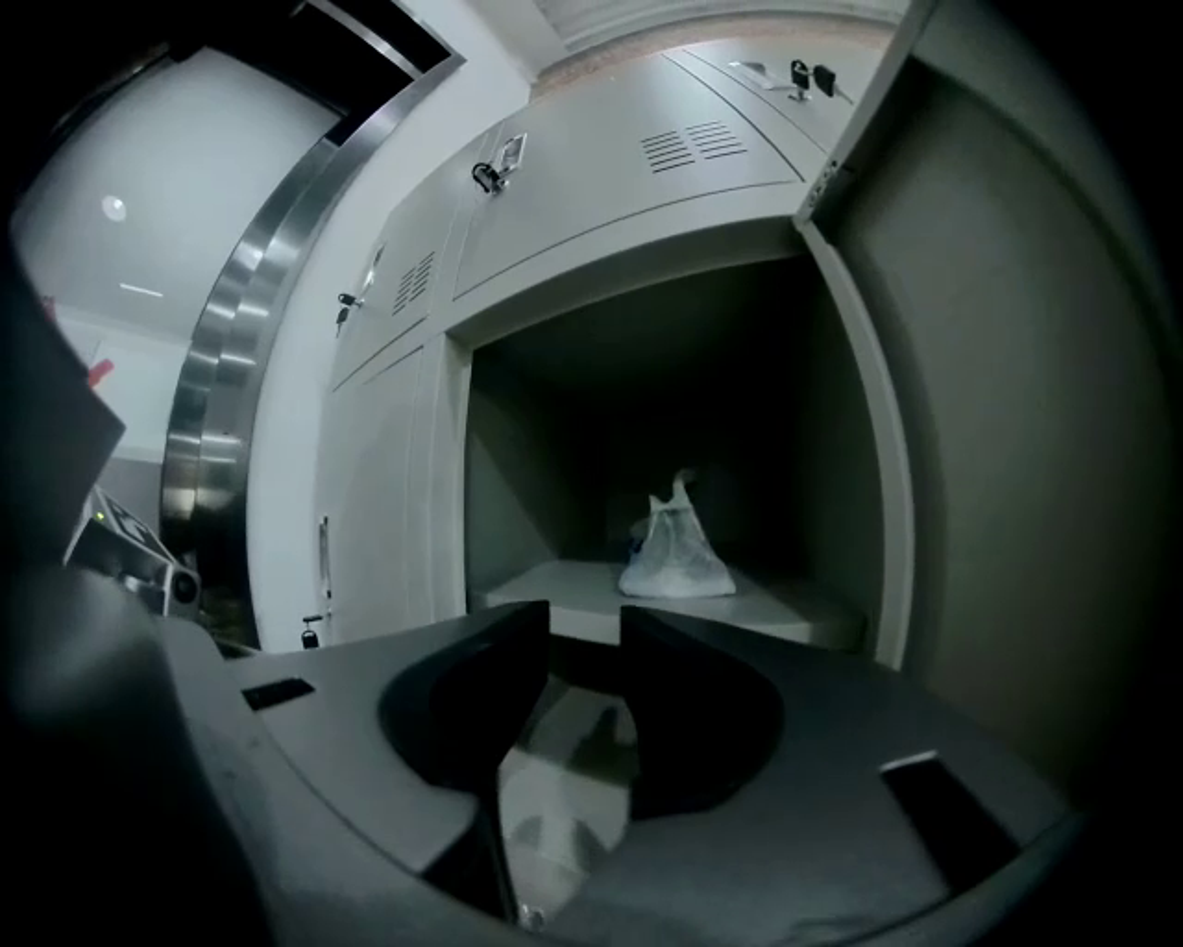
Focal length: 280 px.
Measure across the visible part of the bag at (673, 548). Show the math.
Physical size ≈ 7.1 cm
Endpoints: (623, 572), (704, 534)
Size in pixels = √((704 - 623)² + (572 - 534)²) = 89 px
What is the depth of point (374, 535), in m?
0.212
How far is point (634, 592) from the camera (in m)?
0.203
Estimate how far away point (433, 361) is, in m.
0.196
